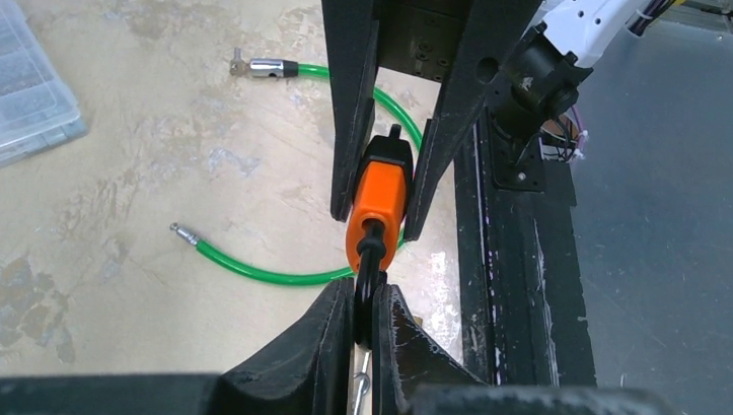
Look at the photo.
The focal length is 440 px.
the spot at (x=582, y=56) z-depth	43.5 centimetres
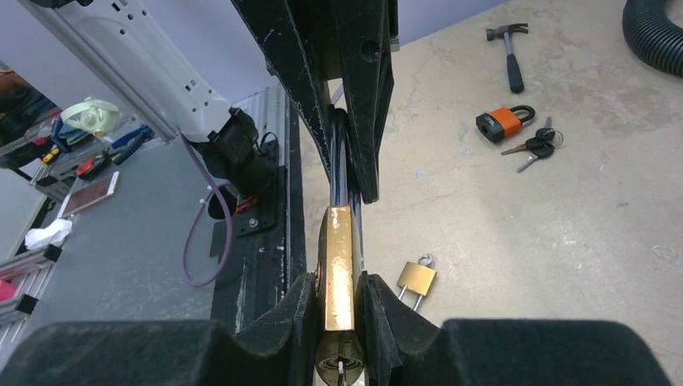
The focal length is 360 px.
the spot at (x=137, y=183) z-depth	78.0 centimetres
